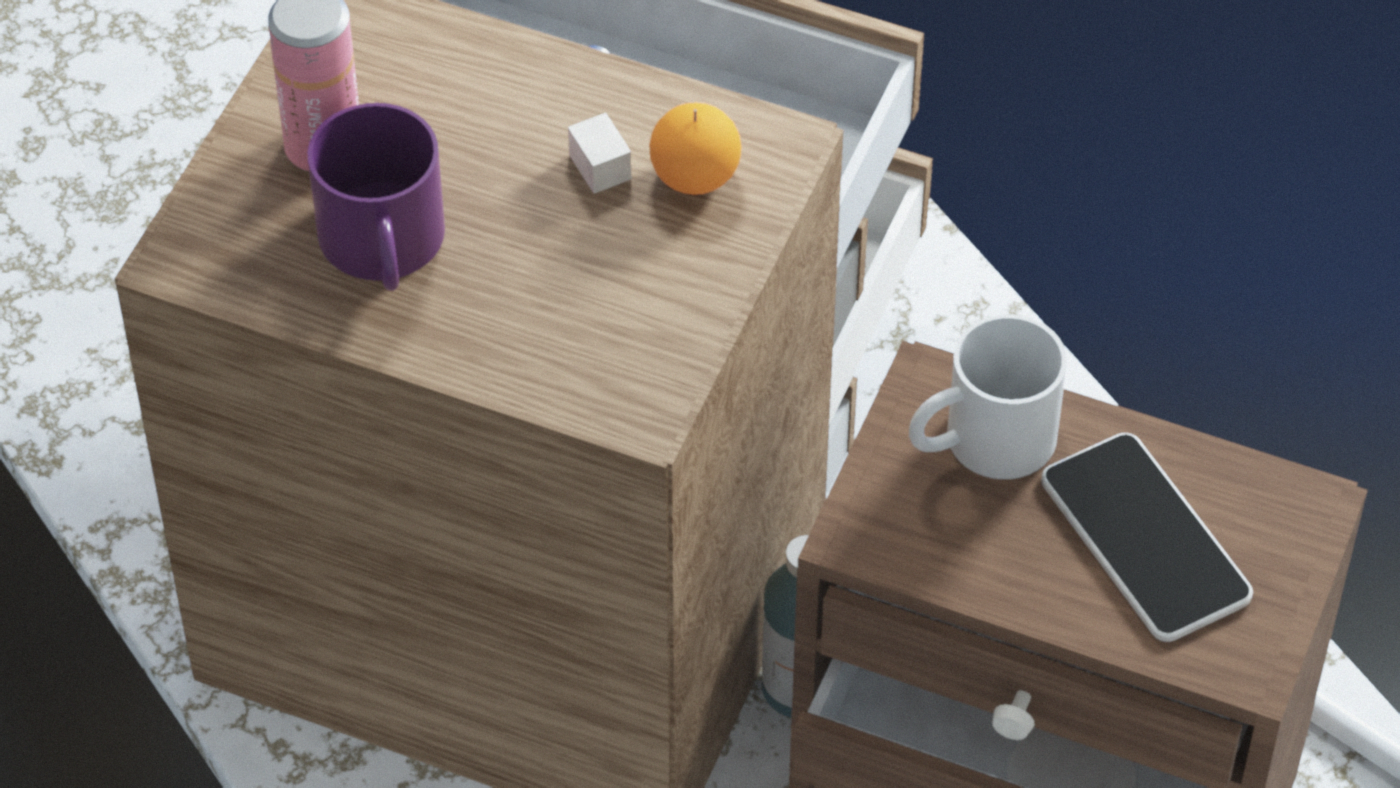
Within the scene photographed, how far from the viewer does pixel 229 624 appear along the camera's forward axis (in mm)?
2771

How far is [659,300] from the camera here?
246.6 cm

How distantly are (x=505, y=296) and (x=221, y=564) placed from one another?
14.70 inches

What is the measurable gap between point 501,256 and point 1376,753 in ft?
2.61

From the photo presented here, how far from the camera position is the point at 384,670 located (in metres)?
2.73

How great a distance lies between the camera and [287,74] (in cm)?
245.3

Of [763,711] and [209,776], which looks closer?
[763,711]

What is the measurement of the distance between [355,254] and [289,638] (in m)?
0.41

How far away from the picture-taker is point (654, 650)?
256.1 centimetres

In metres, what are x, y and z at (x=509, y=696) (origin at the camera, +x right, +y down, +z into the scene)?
(-0.137, 0.217, 2.688)

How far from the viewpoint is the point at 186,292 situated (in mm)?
2470

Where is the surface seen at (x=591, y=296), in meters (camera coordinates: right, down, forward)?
(-0.071, -0.064, 2.468)

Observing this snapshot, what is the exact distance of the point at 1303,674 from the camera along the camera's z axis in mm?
2483

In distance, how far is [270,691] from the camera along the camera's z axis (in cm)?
282.6

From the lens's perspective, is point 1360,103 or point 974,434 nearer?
point 974,434

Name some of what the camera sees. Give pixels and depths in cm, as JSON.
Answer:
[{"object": "block", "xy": [599, 153], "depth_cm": 250.5}]

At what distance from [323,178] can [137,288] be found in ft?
0.47

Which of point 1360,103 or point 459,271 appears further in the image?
point 1360,103
